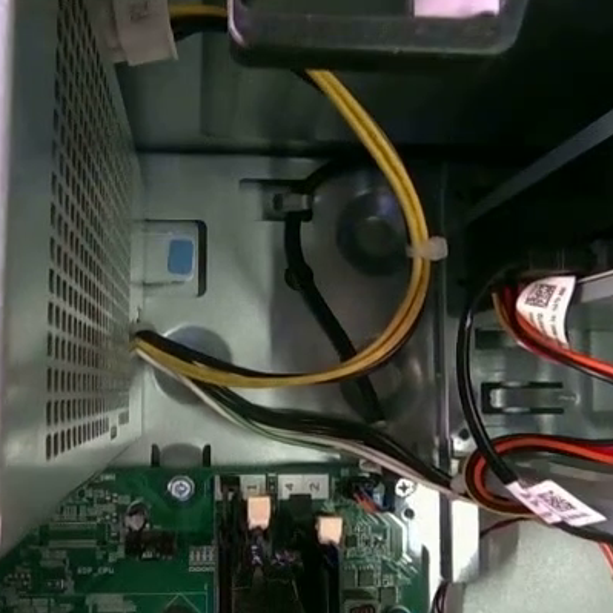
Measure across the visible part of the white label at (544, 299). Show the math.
Actual span ≈ 1.3 cm
Edges: (542, 332), (547, 277)
Apparent span = √((547 − 542)² + (332 − 277)²) = 55 px
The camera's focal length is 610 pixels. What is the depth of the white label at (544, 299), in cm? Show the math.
Distance from the camera = focal length × actual span ÷ apparent span = 610 × 1.3 ÷ 55 = 14.4 cm
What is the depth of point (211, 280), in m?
0.212
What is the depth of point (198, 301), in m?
0.211
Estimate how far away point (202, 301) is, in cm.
21.2
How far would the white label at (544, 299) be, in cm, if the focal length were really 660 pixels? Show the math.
Distance from the camera = focal length × actual span ÷ apparent span = 660 × 1.3 ÷ 55 = 15.6 cm
